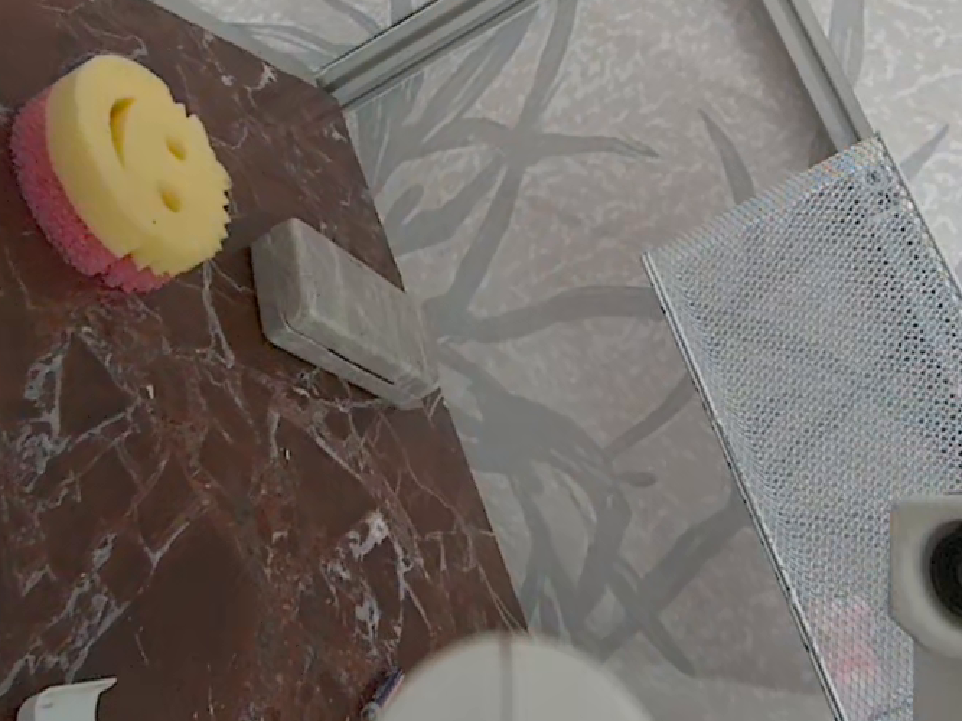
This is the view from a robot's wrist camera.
<question>If I tell a helper to swap the grey block at [342, 316] with the sponge, in which direction would they carry the grey block at [342, 316] across the image, right or left? Format: JSON</question>
<answer>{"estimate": "left"}</answer>
<question>Which way does the grey block at [342, 316] slide in the picture if it's pulled toward the sponge, right or left? Format: JSON</question>
<answer>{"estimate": "left"}</answer>
